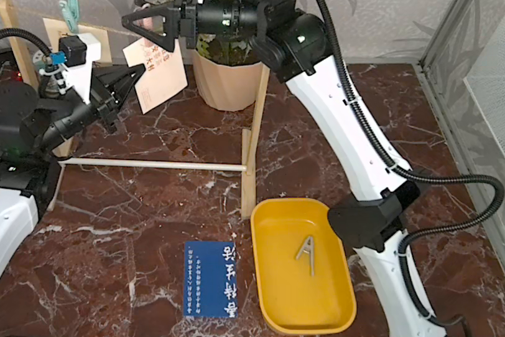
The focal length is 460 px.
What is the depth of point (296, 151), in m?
1.053
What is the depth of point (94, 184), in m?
1.002
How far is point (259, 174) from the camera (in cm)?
100.7
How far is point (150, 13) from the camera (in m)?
0.594
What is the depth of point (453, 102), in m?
1.169
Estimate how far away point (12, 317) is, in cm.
82.7
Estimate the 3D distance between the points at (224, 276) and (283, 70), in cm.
47.5
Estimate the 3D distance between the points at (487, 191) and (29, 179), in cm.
99.5
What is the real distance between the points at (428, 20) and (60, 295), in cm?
107.8
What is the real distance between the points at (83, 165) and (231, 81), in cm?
38.2
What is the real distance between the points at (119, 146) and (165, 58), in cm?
41.3
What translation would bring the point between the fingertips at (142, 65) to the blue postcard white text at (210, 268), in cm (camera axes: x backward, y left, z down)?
-19.0, -11.2, 37.3
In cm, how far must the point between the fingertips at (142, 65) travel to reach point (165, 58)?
4.2
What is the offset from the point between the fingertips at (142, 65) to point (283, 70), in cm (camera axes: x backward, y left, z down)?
10.9, -19.1, 1.5
